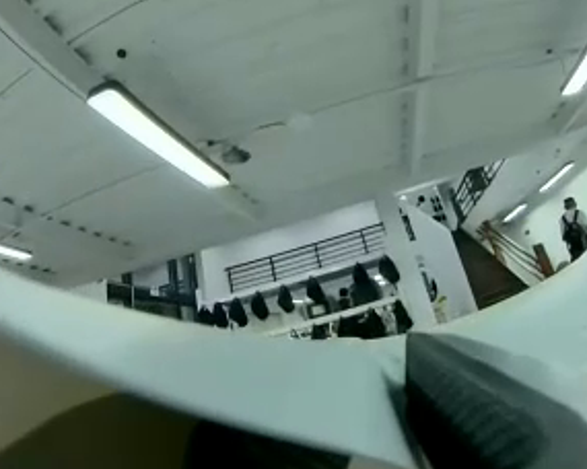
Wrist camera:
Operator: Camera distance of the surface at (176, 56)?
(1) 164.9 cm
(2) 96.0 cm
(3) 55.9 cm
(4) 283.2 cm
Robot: 1
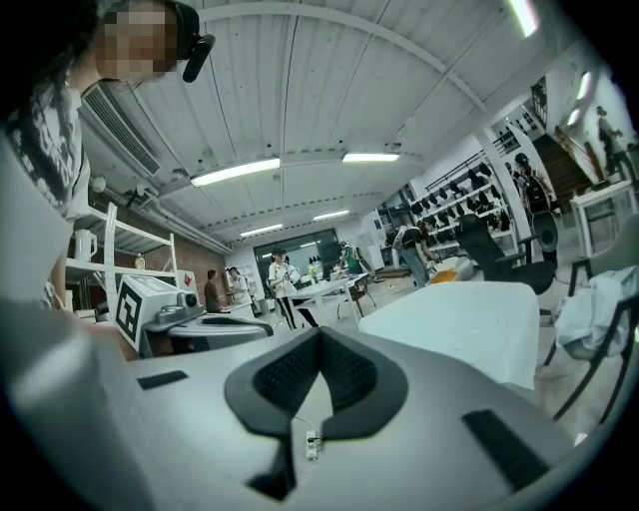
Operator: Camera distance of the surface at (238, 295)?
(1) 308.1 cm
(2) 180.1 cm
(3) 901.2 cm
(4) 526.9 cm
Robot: 1
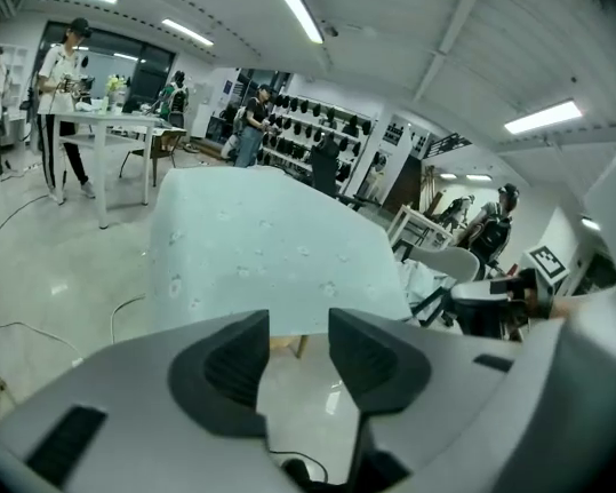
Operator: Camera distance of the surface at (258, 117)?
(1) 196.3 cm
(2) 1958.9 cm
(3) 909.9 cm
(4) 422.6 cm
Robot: 1
